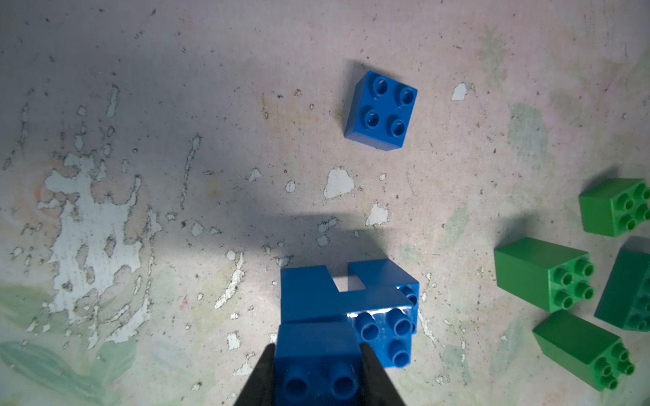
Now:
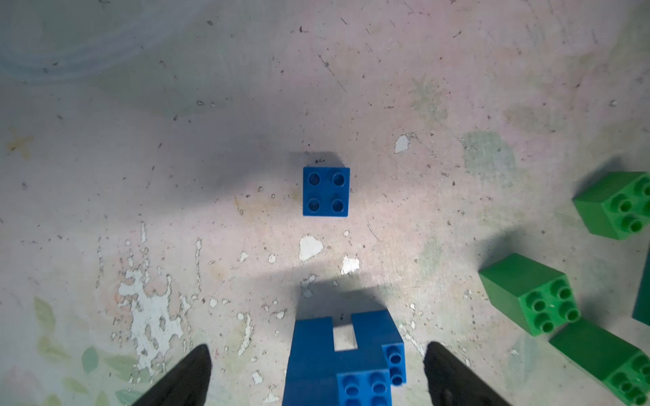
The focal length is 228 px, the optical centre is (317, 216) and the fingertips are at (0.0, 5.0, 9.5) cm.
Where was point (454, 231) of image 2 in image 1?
[483, 202]
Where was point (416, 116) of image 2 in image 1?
[479, 68]
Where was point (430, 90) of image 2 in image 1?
[497, 44]
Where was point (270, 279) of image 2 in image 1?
[281, 213]
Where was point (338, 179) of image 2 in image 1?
[406, 96]
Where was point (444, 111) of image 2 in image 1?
[504, 72]
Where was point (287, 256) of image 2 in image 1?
[310, 188]
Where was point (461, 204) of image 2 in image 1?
[496, 175]
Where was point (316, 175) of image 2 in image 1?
[385, 82]
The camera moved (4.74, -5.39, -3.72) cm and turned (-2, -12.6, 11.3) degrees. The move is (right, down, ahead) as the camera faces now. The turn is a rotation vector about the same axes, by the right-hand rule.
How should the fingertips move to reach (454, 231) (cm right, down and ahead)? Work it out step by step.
Match in image 1: (483, 202)
Lens distortion: small
Without the rotation = (483, 202) rotated by (2, 12.6, -11.3) degrees = (568, 145)
Parallax in x = 568 − 454 = 114 px
Pixels from centre = 568 − 317 = 251 px
Depth = (focal length × move right − pixels from centre × move ahead) ÷ parallax = (228 × 4.74 − 251 × (-3.72)) ÷ 114 = (1080.72 − (-933.72)) ÷ 114 = 2014.44 ÷ 114 = 17.7 cm
Right of the camera = (x − centre x) × depth ÷ focal length = (454 − 317) × 17.7 ÷ 228 = 10.6 cm
Down from the camera = (y − centre y) × depth ÷ focal length = (231 − 216) × 17.7 ÷ 228 = 1.2 cm
Offset = (right, down, depth) − fingertips = (10.6, 1.2, 17.7) − (0.0, 5.0, 9.5) = (10.6, -3.8, 8.2) cm
Would closing now pinch that exact spot? no
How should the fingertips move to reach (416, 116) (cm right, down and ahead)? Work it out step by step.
Match in image 1: (479, 68)
Lens distortion: small
Without the rotation = (479, 68) rotated by (2, 12.6, -11.3) degrees = (532, -17)
Parallax in y = -17 − 116 = -133 px
Pixels from centre = -17 − 216 = -233 px
Depth = (focal length × move down − pixels from centre × move ahead) ÷ parallax = (228 × (-5.39) − (-233) × (-3.72)) ÷ (-133) = (-1228.92 − 866.76) ÷ (-133) = -2095.68 ÷ (-133) = 15.8 cm
Right of the camera ≈ 6.9 cm
Down from the camera ≈ -6.5 cm
Offset = (right, down, depth) − fingertips = (6.9, -6.5, 15.8) − (0.0, 5.0, 9.5) = (6.9, -11.5, 6.3) cm
Would closing now pinch that exact spot? no
